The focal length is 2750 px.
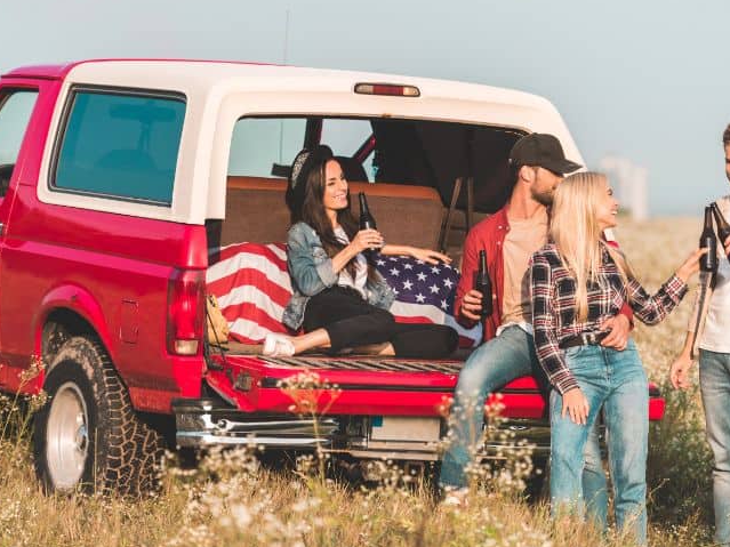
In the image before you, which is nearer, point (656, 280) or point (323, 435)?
point (323, 435)

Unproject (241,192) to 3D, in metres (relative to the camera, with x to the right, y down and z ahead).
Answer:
(-0.66, -0.44, 14.80)

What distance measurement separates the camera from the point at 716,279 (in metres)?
12.0

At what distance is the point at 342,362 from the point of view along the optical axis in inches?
487

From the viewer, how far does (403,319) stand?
46.7ft

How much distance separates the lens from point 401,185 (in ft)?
50.6

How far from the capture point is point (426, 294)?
14404mm

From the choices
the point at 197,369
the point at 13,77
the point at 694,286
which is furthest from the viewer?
the point at 694,286

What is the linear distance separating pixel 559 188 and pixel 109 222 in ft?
7.15

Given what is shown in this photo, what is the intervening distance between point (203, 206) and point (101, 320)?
40.0 inches

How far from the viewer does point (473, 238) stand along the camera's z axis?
12836mm

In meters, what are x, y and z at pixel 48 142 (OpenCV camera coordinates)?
(-1.57, -0.65, 13.62)

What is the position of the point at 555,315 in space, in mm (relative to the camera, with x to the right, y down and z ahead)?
(800, 177, 11535)

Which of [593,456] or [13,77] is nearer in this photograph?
[593,456]

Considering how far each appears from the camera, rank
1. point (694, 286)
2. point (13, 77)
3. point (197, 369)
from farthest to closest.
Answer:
point (694, 286) → point (13, 77) → point (197, 369)

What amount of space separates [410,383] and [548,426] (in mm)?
831

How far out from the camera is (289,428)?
1155 centimetres

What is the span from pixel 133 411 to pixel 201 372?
2.72 ft

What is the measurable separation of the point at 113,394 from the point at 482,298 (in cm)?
175

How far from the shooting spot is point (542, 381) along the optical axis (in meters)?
12.1

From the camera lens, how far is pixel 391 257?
14607mm

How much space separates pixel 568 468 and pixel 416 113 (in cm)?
240

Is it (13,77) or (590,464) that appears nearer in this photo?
(590,464)
